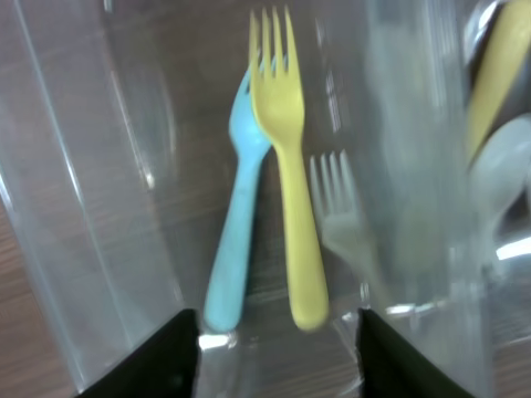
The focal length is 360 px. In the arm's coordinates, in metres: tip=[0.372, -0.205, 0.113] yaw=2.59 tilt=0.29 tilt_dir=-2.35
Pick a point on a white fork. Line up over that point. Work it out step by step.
White fork: pixel (344, 231)
Going straight down, the gripper lands at: (265, 222)
Offset right in the image ≈ 0.047 m
Offset up in the image ≈ -0.005 m
Image right, in the arm's axes = (cos(yaw), sin(yaw)) = (cos(2.59), sin(2.59)) = (-0.852, 0.524)
Image up, in the arm's axes = (-sin(yaw), cos(yaw)) = (-0.524, -0.852)
Move = offset right × image right + offset up × image up = 0.047 × (-0.852, 0.524) + (-0.005) × (-0.524, -0.852) = (-0.037, 0.029) m
New position = tip + move = (0.372, -0.205) + (-0.037, 0.029) = (0.335, -0.176) m
Length of the move = √((-0.037)² + 0.029²) = 0.047 m
Lined up before the move (within 0.02 m)? 0.047 ≥ 0.02, so no
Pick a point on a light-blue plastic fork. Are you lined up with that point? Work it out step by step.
Light-blue plastic fork: pixel (225, 294)
Going straight down, the gripper lands at: (265, 222)
Offset right in the image ≈ -0.024 m
Offset up in the image ≈ -0.043 m
Image right, in the arm's axes = (cos(yaw), sin(yaw)) = (cos(2.59), sin(2.59)) = (-0.852, 0.524)
Image up, in the arm's axes = (-sin(yaw), cos(yaw)) = (-0.524, -0.852)
Move = offset right × image right + offset up × image up = -0.024 × (-0.852, 0.524) + (-0.043) × (-0.524, -0.852) = (0.043, 0.024) m
New position = tip + move = (0.372, -0.205) + (0.043, 0.024) = (0.415, -0.181) m
Length of the move = √(0.043² + 0.024²) = 0.049 m
Lined up (within 0.02 m)? 0.049 ≥ 0.02, so no
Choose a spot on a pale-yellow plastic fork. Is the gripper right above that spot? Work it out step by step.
Pale-yellow plastic fork: pixel (276, 86)
Going straight down, the gripper lands at: (265, 222)
Offset right in the image ≈ 0.005 m
Offset up in the image ≈ 0.076 m
Image right, in the arm's axes = (cos(yaw), sin(yaw)) = (cos(2.59), sin(2.59)) = (-0.852, 0.524)
Image up, in the arm's axes = (-sin(yaw), cos(yaw)) = (-0.524, -0.852)
Move = offset right × image right + offset up × image up = 0.005 × (-0.852, 0.524) + 0.076 × (-0.524, -0.852) = (-0.044, -0.062) m
New position = tip + move = (0.372, -0.205) + (-0.044, -0.062) = (0.328, -0.267) m
Length of the move = √((-0.044)² + (-0.062)²) = 0.076 m
Lined up (within 0.02 m)? 0.076 ≥ 0.02, so no
